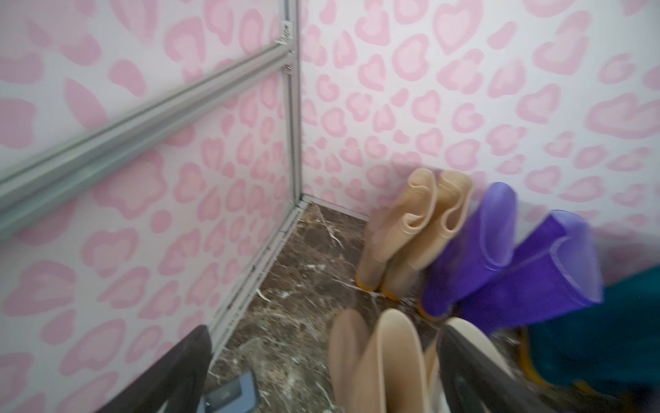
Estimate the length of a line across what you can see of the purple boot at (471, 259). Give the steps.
True span: about 27.9 cm
Endpoints: (428, 318), (516, 201)
Apparent span = sqrt((516 - 428)^2 + (318 - 201)^2) = 146 px
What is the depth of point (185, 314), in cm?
45.7
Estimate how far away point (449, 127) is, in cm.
48.5
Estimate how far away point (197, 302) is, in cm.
48.0
